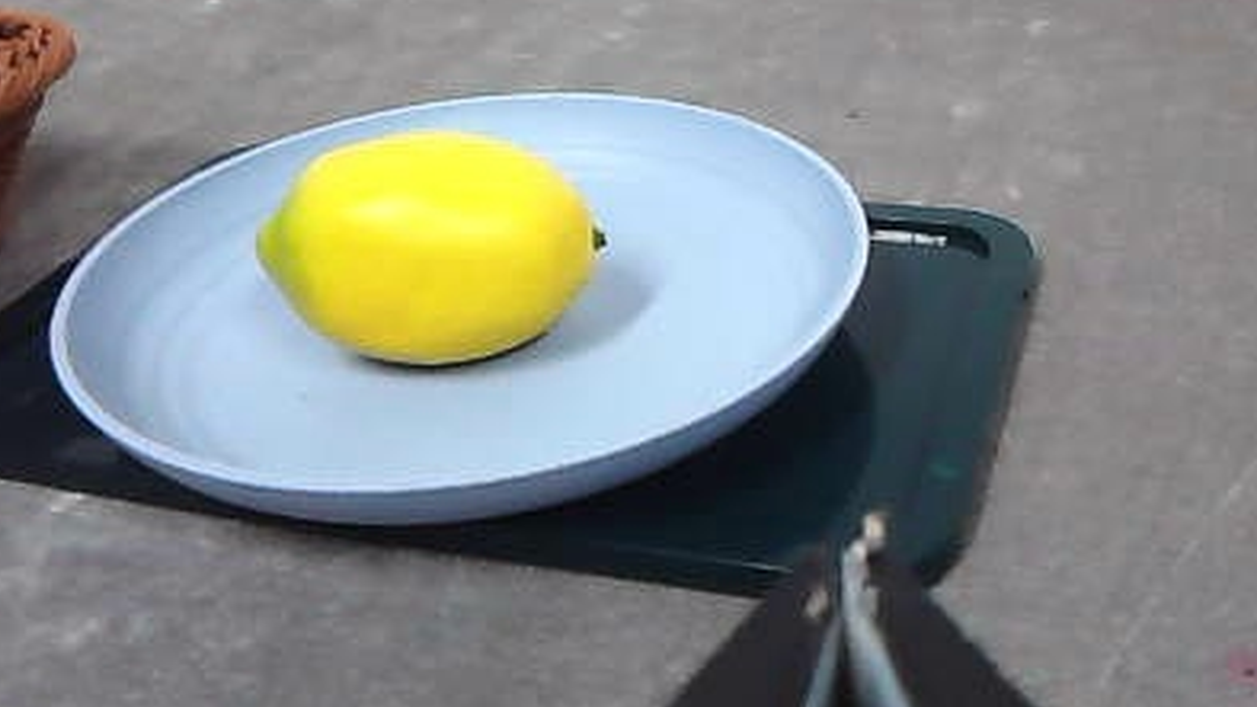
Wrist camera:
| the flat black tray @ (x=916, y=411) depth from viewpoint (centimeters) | 35.1 |
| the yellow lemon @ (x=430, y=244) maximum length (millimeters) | 79 |
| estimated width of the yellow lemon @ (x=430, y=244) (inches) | 2.2 |
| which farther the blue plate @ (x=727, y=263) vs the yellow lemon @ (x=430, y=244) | blue plate |
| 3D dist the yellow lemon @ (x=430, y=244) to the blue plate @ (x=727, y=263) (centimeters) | 8.8 |
